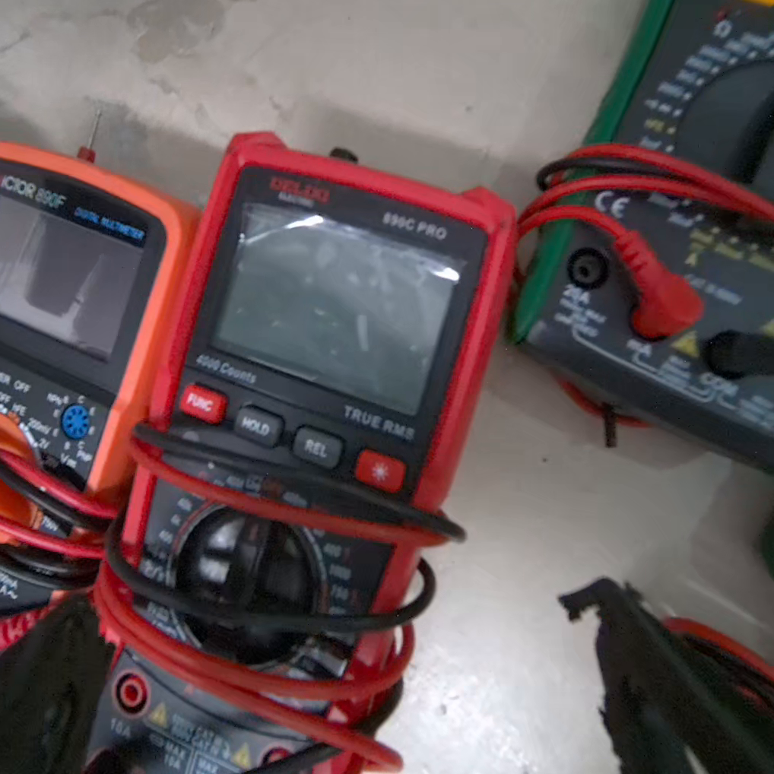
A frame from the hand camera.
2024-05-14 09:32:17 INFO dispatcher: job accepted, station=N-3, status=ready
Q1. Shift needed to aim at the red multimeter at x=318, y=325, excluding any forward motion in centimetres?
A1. 0.8 to the left and 3.2 up

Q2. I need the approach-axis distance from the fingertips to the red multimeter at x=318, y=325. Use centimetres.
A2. 5.6

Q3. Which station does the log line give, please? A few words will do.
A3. Station N-3.

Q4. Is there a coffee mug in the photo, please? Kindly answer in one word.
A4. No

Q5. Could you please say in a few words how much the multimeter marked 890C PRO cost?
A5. Sorry, the photo can't tell.

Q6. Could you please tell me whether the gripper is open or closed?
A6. It is open.

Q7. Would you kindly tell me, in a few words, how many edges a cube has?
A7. Twelve edges.

